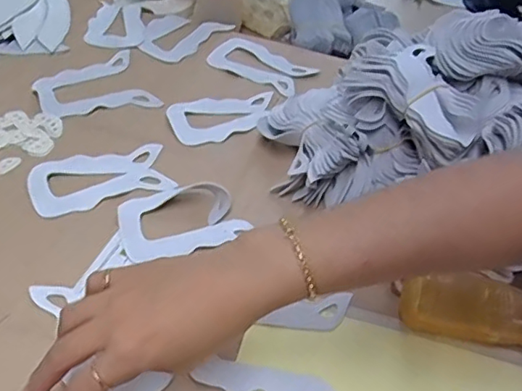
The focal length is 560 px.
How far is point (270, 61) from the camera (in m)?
0.681
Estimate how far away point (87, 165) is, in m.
0.524
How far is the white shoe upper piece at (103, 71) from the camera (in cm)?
61.9
